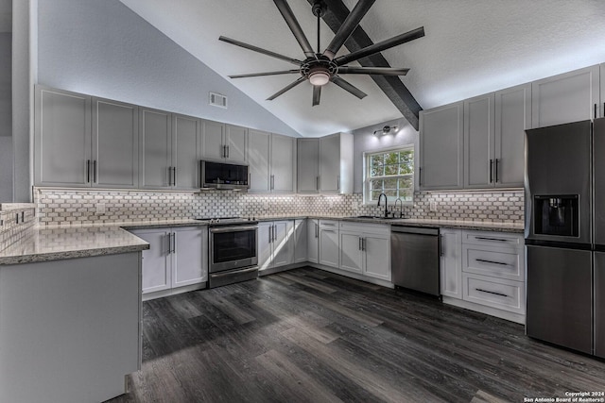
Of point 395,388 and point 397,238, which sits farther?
point 397,238

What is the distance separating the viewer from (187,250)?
355 cm

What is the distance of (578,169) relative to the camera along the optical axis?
217 centimetres

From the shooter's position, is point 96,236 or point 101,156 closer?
point 96,236

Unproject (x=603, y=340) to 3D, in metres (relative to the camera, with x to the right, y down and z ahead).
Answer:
(2.25, 1.04, 2.03)

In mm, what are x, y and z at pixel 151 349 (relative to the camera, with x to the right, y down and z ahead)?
(-1215, 1196, 2188)

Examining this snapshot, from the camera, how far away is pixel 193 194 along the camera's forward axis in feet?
13.8

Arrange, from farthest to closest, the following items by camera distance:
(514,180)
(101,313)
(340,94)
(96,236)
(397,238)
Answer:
(340,94) → (397,238) → (514,180) → (96,236) → (101,313)

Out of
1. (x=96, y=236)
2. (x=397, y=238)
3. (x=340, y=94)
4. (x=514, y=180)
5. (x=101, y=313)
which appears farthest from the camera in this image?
(x=340, y=94)

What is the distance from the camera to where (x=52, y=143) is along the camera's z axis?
2934 mm

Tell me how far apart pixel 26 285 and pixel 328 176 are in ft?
13.6

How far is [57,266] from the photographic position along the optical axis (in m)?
1.46

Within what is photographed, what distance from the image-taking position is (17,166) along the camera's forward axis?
2.66 meters

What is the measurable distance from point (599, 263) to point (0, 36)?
20.8 ft

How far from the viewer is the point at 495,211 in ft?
10.9

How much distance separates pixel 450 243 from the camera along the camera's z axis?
3131 millimetres

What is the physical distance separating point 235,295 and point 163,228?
1.23 metres

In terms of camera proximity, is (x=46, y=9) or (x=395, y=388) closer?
(x=395, y=388)

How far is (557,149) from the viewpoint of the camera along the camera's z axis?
2.26 meters

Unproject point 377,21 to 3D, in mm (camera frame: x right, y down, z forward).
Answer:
(805, -1934, 2906)

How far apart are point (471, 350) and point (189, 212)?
12.5 feet

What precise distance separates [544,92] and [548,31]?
1.81 feet

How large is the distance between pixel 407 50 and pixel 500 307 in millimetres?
2980
